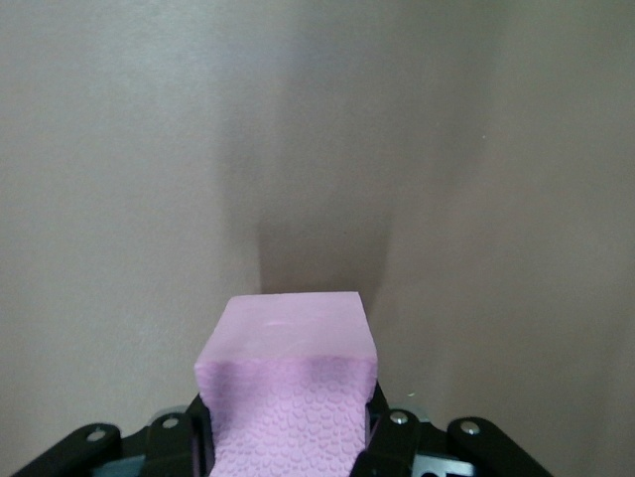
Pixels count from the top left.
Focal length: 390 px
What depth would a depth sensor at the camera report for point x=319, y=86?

approx. 8.1 in

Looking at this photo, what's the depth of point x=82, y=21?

approx. 7.2 in

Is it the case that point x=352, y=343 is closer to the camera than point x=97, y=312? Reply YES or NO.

YES

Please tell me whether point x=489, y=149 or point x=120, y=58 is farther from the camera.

point x=489, y=149

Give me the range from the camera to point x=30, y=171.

approx. 7.5 in

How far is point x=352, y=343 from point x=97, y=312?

approx. 6.2 in

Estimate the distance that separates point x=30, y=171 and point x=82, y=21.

approx. 3.1 in

